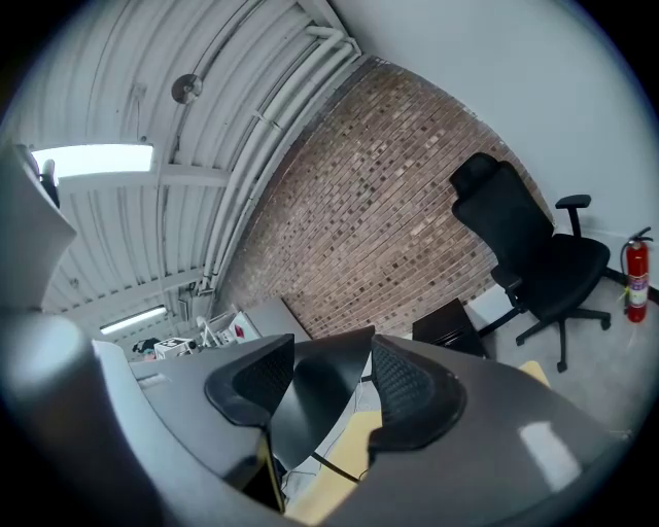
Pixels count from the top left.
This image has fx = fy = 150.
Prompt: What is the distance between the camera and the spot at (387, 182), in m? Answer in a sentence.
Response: Looking through the camera, the spot at (387, 182) is about 1.09 m away.

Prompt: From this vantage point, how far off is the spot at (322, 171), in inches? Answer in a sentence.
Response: The camera sees the spot at (322, 171) at a depth of 51 in.

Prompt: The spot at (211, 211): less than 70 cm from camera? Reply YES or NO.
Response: NO

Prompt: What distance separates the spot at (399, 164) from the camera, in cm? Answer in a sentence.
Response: Seen from the camera, the spot at (399, 164) lies at a depth of 102 cm.

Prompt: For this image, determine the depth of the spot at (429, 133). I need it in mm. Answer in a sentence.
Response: Relative to the camera, the spot at (429, 133) sits at a depth of 849 mm.

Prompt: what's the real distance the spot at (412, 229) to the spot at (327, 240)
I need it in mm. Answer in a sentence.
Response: From the spot at (412, 229) to the spot at (327, 240) it is 738 mm.

